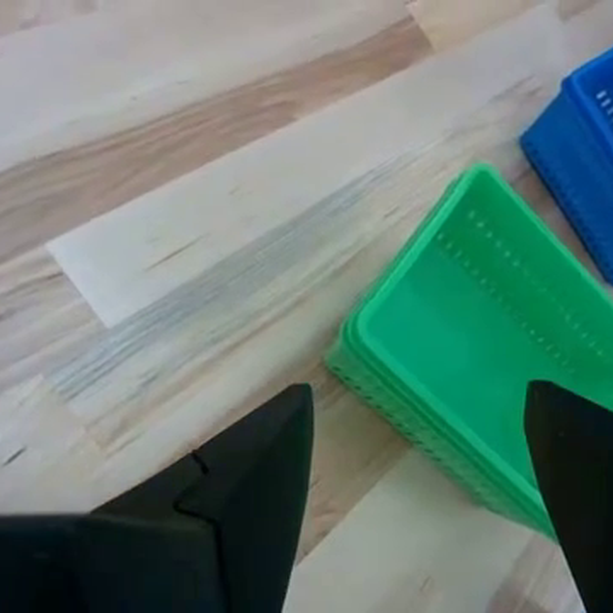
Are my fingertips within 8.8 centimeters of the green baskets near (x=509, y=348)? No
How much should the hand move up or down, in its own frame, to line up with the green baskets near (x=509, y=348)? 7.2 centimeters down
